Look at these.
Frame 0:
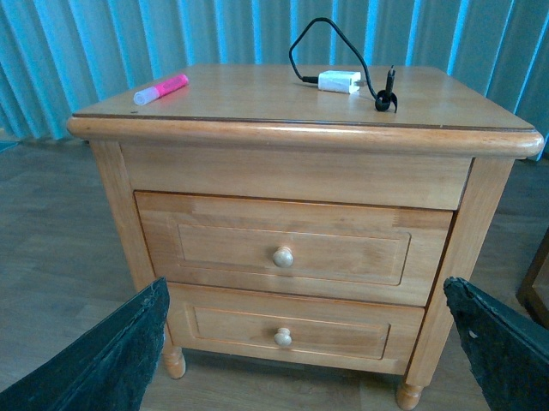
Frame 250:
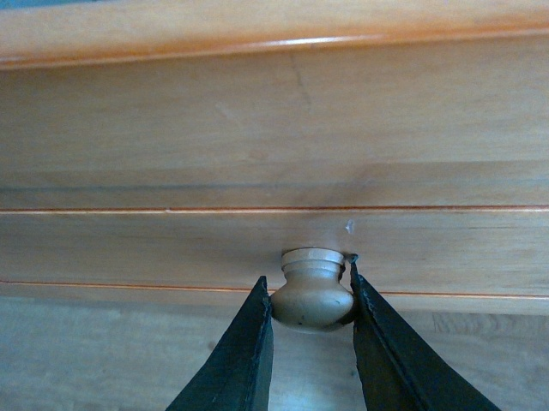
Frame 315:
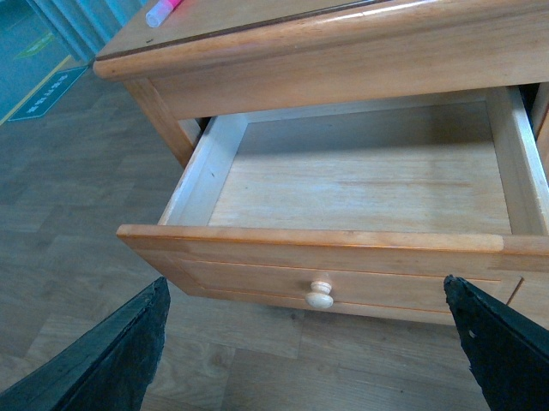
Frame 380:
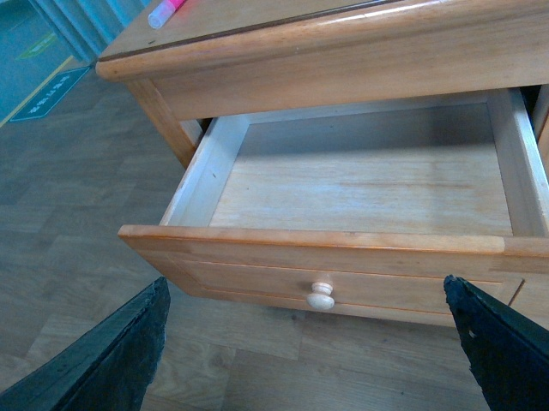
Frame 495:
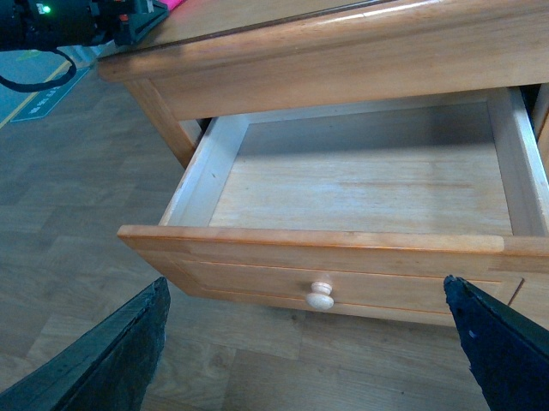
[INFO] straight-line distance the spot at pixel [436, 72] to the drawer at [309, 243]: 18.3 cm.
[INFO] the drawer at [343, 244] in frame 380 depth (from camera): 24.3 cm.
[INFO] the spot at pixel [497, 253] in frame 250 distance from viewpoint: 8.6 cm.
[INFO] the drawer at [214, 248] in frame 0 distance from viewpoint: 44.2 cm.
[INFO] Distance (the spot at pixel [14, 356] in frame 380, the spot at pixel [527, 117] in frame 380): 107.5 cm.
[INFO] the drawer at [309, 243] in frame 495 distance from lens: 25.2 cm.
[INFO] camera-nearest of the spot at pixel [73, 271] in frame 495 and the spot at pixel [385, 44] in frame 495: The spot at pixel [385, 44] in frame 495.
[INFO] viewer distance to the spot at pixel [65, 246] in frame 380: 99.2 cm.
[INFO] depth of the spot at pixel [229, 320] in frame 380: 68.8 cm.
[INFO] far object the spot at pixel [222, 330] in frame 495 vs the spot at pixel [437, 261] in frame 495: The spot at pixel [222, 330] in frame 495.
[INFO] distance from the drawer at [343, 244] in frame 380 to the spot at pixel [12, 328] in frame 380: 98.4 cm.
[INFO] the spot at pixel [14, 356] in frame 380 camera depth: 80.3 cm.
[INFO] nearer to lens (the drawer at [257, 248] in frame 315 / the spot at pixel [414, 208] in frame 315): The drawer at [257, 248] in frame 315.
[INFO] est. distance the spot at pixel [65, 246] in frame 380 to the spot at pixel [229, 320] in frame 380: 61.5 cm.
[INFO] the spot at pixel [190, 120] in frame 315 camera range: 42.6 cm.
